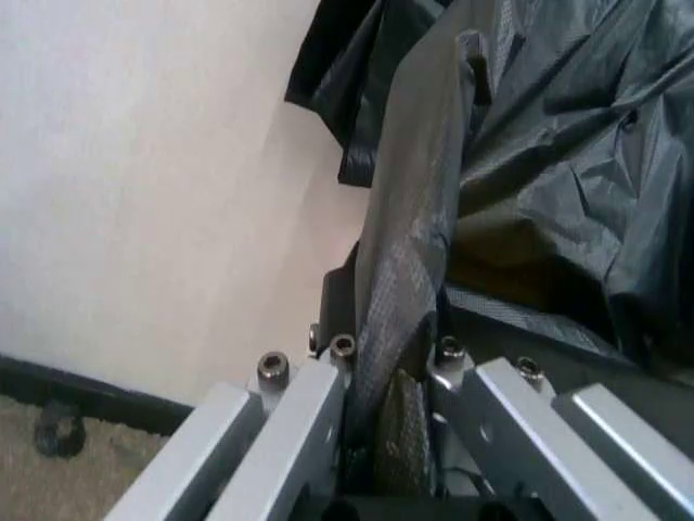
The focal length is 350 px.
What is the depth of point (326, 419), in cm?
8.0
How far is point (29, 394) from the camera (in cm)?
40.9
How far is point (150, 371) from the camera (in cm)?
43.1
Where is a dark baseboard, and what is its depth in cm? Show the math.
Location: (35, 384)
Edges: (87, 415), (96, 381)
Apparent size = sqrt((96 - 87)^2 + (415 - 381)^2) = 35 px
Physical size ≈ 4.2 cm
Distance from the camera = focal length * physical size / apparent size = 350 * 4.2 / 35 = 42.0 cm
